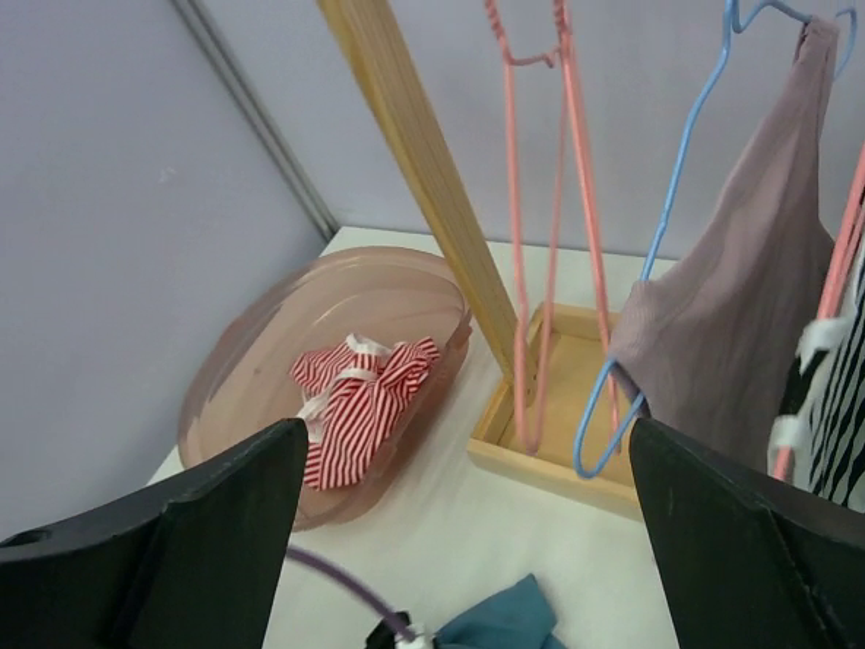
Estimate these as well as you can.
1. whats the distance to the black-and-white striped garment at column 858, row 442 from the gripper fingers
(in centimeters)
40.1 cm
